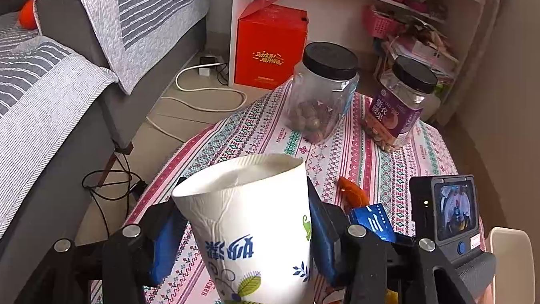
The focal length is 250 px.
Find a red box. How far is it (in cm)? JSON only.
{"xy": [270, 32], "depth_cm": 87.3}
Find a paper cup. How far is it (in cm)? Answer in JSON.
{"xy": [246, 207], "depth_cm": 7.3}
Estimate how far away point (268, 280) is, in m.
0.073
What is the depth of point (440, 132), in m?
0.868
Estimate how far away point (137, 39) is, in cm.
60.1
